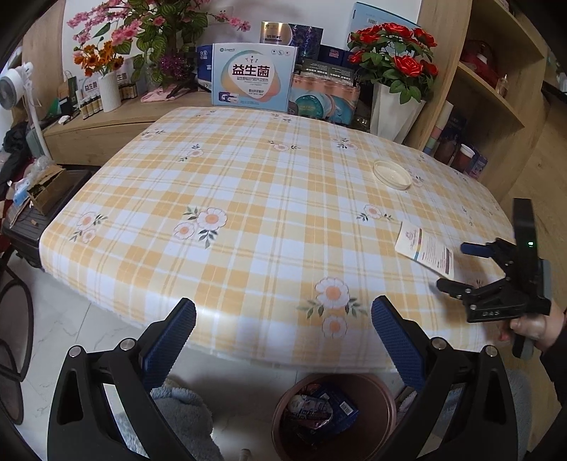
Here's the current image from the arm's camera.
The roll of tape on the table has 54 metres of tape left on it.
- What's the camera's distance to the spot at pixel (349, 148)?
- 0.458 m
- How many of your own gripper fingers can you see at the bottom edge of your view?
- Two
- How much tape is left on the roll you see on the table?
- There are 54 metres of tape left on the roll.
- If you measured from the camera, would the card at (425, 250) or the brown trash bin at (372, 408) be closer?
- the card
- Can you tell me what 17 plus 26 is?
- 43
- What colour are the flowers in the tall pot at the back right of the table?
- Red
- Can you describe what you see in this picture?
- I see a table with a checked floral tablecloth, holding a roll of tape and a card, with boxes and flowers behind it and a person's hand holding a black gripper on the right.
